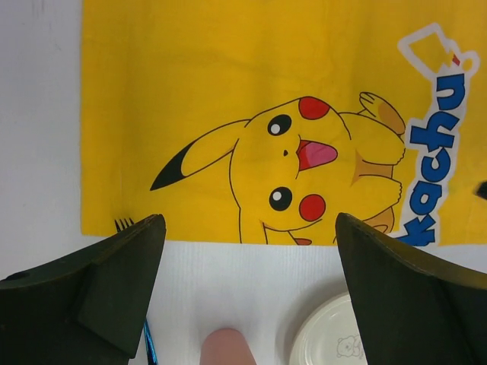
Input: If every pixel's x were replaced by width minus x, which side would the plate at (329, 340) land on, left or right?
(1) right
(2) left
Output: 2
Input: Which way does the plate at (329, 340) travel if it's shoved outward, away from the photo's middle, right or left?
(1) right
(2) left
Output: 1
